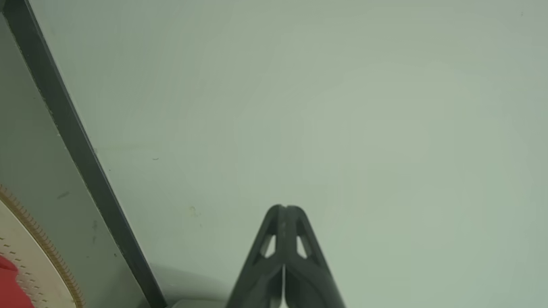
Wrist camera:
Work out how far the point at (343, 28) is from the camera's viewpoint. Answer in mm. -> 515 mm
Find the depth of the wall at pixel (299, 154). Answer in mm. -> 611 mm
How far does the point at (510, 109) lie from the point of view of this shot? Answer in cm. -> 52.9 cm
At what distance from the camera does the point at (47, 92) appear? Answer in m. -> 0.607 m
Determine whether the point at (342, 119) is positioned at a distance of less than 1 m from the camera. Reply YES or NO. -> YES
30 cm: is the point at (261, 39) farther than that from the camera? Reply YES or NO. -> YES
